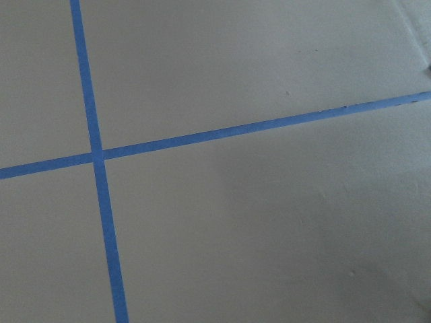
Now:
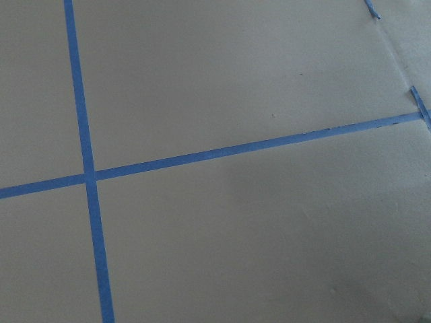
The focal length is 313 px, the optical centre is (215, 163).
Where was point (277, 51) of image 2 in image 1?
[291, 26]
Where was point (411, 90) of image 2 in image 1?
[430, 67]
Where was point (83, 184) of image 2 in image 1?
[91, 164]
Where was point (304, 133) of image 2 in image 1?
[320, 111]
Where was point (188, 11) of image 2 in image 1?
out of view
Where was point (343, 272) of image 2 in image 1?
[362, 254]
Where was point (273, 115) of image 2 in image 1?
[288, 92]
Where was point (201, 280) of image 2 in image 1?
[215, 263]
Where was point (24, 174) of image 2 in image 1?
[28, 153]
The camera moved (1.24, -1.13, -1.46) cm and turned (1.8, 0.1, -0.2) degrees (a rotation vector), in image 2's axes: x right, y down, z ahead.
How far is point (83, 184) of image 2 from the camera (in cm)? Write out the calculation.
Match in image 1: (91, 164)
Lens distortion: small
Corrected for the turn = (91, 164) rotated by (-1.8, -0.1, 0.2) degrees = (90, 173)
Disparity in y = 173 - 184 = -11 px
Pixels from centre = 173 - 163 = 10 px
Depth = (focal length * move down - pixels from centre * move ahead) / disparity = (313 * (-1.13) - 10 * (-1.46)) / (-11) = (-353.69 - (-14.6)) / (-11) = -339.09 / (-11) = 30.8 cm
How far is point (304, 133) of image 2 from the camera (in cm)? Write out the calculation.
Match in image 1: (320, 111)
Lens distortion: small
Corrected for the turn = (320, 111) rotated by (-1.8, -0.1, 0.2) degrees = (319, 121)
Disparity in x = 319 - 304 = 15 px
Pixels from centre = 319 - 215 = 104 px
Depth = (focal length * move right - pixels from centre * move ahead) / disparity = (313 * 1.24 - 104 * (-1.46)) / 15 = (388.12 - (-151.84)) / 15 = 539.96 / 15 = 36.0 cm
